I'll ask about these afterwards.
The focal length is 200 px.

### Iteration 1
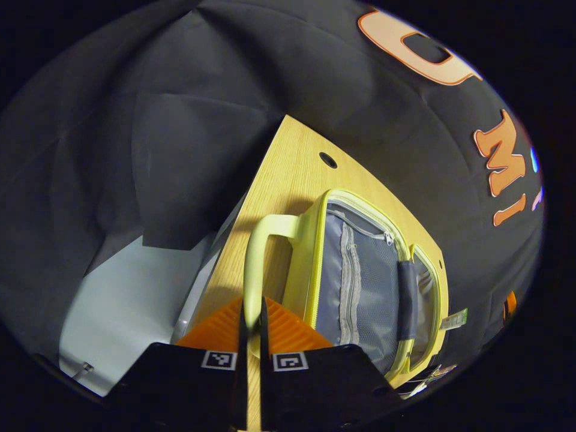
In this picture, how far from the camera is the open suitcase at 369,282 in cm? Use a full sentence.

The picture puts the open suitcase at 369,282 at a depth of 22.2 cm.


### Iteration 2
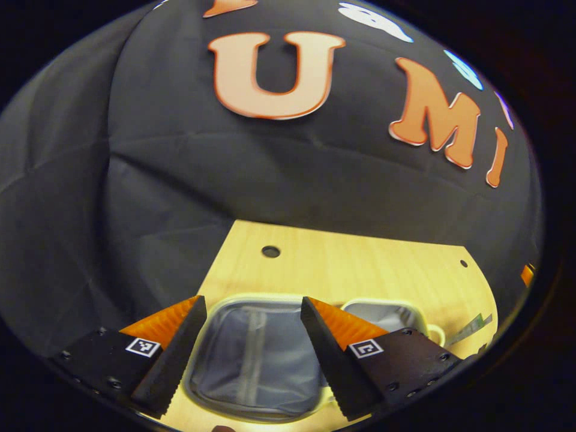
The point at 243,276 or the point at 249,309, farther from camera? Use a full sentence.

Of the point at 243,276 and the point at 249,309, the one farther from the camera is the point at 243,276.

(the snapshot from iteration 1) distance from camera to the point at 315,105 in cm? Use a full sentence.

In camera coordinates, the point at 315,105 has a depth of 45.8 cm.

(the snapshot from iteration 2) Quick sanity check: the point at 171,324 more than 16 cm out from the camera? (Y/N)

N

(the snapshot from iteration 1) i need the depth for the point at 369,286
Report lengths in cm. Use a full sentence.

The point at 369,286 lies at roughly 21.8 cm from the camera.

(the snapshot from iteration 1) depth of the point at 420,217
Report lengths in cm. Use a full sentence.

The camera sees the point at 420,217 at a depth of 61.8 cm.

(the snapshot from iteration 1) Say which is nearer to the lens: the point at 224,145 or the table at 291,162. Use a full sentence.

Of the table at 291,162 and the point at 224,145, the one nearer the lens is the table at 291,162.

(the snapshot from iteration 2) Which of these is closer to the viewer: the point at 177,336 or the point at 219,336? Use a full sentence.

Of the two, the point at 177,336 and the point at 219,336, the one nearest the camera is the point at 177,336.

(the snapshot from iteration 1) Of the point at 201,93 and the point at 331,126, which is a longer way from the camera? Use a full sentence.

Given the point at 201,93 and the point at 331,126, the farther one from the lens is the point at 331,126.

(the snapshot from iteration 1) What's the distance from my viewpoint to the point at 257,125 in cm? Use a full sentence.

The distance between the lens and the point at 257,125 is 51.6 cm.

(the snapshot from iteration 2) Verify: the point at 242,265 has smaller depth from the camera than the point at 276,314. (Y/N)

N

